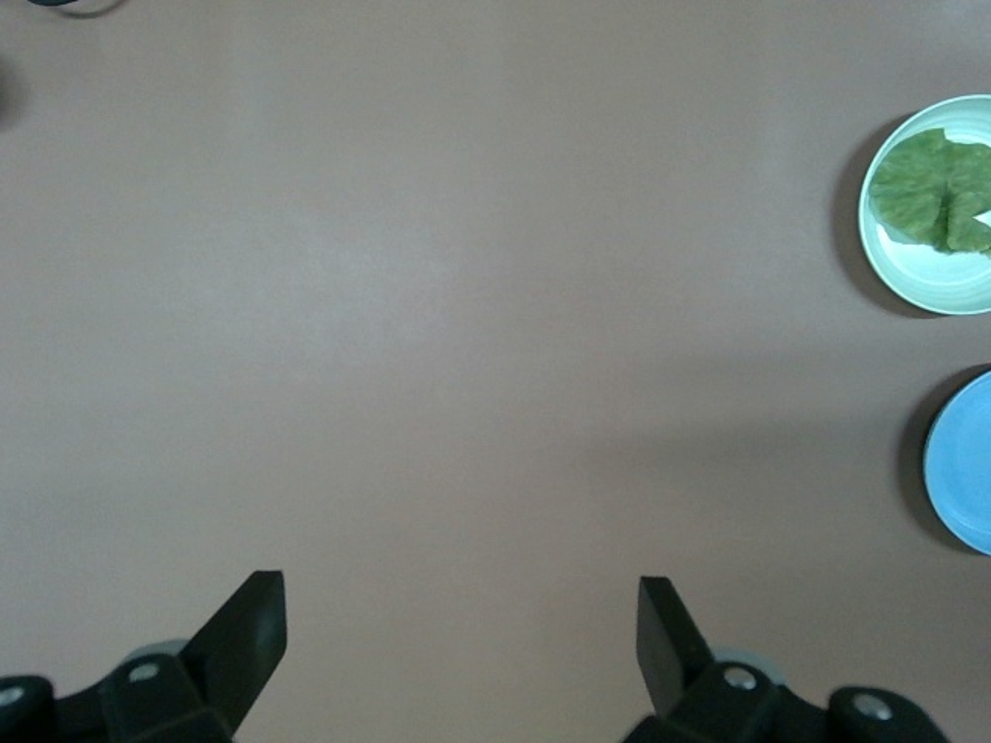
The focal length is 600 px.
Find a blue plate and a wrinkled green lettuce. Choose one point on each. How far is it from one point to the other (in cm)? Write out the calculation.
Blue plate: pixel (957, 445), depth ~ 58.3 cm
Wrinkled green lettuce: pixel (931, 186), depth ~ 55.3 cm
Offset across the image ~ 24.8 cm
Depth offset = 58.3 - 55.3 = 3.0 cm
Distance = sqrt(offset across the image**2 + depth offset**2) = sqrt(24.8**2 + 3.0**2) = 25.0 cm
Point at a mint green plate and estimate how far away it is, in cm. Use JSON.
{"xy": [948, 285], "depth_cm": 57.2}
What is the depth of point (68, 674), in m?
0.658
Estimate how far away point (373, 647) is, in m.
0.640
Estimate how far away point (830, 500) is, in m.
0.606
